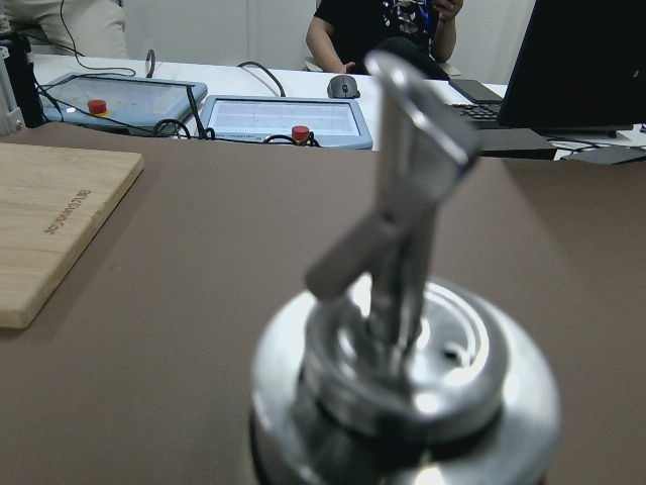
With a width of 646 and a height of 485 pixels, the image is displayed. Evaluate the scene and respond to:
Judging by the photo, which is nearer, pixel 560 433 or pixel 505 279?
pixel 560 433

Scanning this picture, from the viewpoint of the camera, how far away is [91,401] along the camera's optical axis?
0.27m

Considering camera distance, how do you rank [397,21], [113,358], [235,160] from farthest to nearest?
[397,21]
[235,160]
[113,358]

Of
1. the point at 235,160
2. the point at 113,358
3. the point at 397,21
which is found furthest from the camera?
the point at 397,21

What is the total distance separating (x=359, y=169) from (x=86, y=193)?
0.28 meters

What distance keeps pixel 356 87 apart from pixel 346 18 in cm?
75.9

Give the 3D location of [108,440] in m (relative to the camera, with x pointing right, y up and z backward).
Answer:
(-0.116, -0.107, -0.251)

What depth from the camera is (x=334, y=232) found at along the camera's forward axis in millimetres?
430

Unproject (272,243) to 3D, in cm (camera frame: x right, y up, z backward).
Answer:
(-4.6, -0.2, -40.9)

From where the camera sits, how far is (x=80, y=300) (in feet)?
1.09

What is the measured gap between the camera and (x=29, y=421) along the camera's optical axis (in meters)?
0.26

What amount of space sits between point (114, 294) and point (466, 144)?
0.29 metres

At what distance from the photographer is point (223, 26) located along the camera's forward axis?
222.7cm

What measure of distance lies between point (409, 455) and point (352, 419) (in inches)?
1.05

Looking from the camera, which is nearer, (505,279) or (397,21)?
(505,279)

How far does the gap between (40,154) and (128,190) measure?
4.08 inches

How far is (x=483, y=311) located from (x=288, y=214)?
25.2 cm

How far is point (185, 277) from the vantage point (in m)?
0.36

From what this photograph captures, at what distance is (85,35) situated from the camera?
4.179 ft

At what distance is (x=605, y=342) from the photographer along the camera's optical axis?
1.118 feet

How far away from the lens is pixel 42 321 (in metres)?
0.32

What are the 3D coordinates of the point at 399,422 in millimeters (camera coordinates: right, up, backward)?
(30, -74, -189)

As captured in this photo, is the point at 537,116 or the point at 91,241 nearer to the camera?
the point at 91,241
